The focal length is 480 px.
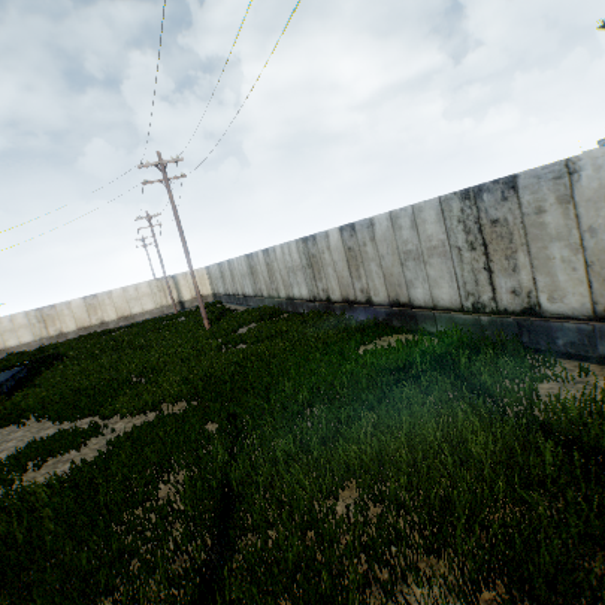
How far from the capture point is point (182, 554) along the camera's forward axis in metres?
5.95

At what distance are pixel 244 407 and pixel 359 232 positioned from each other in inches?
303

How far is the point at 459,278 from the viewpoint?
38.8 feet

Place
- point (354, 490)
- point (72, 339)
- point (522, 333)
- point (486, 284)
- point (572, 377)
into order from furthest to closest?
point (72, 339) > point (486, 284) > point (522, 333) > point (572, 377) > point (354, 490)

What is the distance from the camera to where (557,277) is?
907 centimetres

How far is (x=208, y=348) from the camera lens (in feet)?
64.7

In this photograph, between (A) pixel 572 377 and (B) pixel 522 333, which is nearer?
(A) pixel 572 377

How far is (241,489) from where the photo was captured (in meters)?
6.86

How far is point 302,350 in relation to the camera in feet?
47.4

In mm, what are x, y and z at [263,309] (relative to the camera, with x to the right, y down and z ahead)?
(-2287, 478, 28527)

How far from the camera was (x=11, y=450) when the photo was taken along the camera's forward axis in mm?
13086

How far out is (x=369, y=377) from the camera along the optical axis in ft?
33.5

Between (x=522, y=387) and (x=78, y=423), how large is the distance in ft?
39.9

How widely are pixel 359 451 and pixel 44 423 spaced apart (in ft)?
40.2

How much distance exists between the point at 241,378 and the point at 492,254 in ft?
23.9

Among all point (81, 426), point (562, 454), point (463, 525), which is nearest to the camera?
point (463, 525)

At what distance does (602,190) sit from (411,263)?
6167 mm

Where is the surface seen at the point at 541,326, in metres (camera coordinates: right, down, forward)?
(4.92, 0.50, 9.73)

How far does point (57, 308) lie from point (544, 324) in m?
45.1

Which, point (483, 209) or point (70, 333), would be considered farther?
point (70, 333)

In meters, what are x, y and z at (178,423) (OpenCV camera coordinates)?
(-2.86, 2.82, 11.11)

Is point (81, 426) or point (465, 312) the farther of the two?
point (81, 426)

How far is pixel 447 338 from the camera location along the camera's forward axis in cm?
1187
